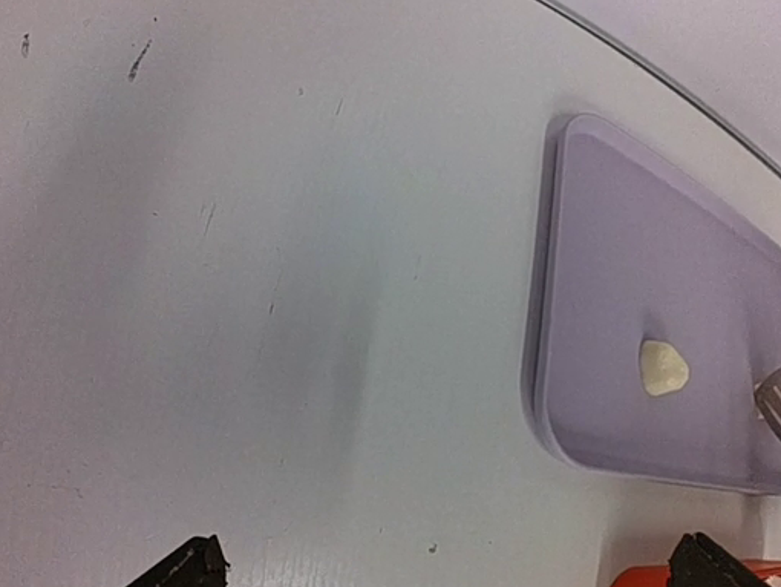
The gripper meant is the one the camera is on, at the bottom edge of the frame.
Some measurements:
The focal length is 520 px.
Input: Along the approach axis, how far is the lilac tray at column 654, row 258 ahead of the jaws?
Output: Around 245 millimeters forward.
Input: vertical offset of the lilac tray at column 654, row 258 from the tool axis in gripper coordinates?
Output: The gripper should go 22 millimeters down.
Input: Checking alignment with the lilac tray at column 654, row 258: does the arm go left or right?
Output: For the lilac tray at column 654, row 258, it's right.
